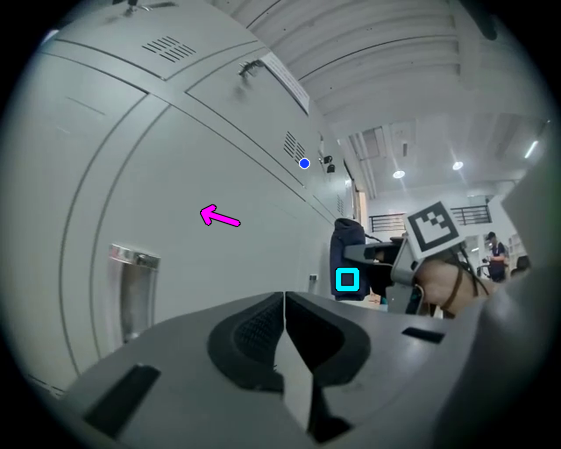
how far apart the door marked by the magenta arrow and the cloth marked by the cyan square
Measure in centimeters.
25.4 centimetres

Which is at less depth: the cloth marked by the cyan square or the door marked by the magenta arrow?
the door

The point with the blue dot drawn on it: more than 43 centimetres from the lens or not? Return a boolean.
false

